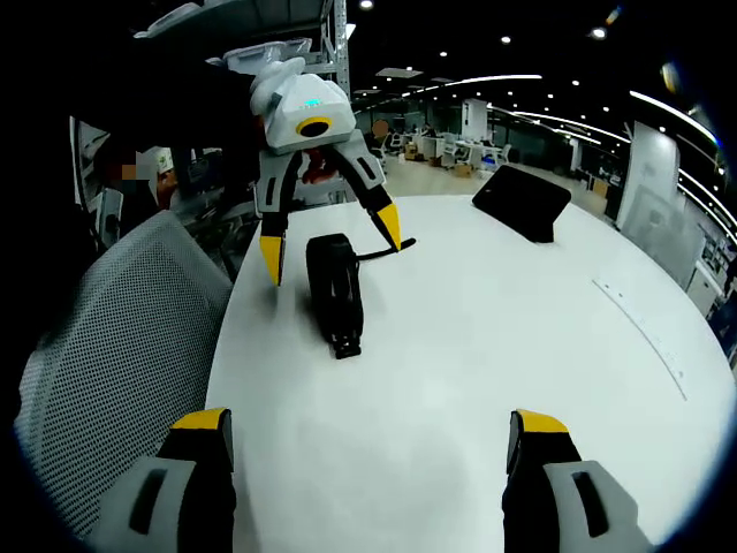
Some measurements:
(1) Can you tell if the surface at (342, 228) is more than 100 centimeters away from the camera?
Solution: nope
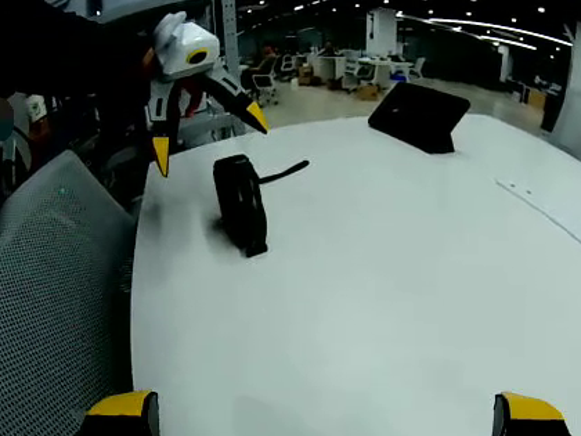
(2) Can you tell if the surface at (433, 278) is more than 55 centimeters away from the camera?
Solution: nope
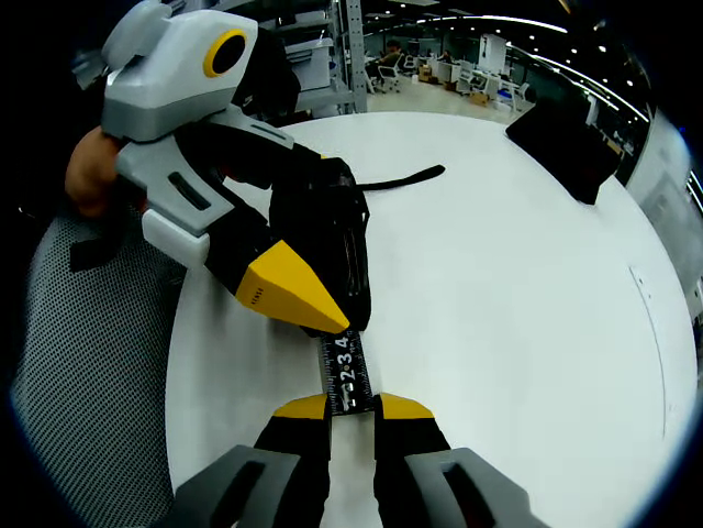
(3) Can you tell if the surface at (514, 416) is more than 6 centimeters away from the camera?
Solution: yep
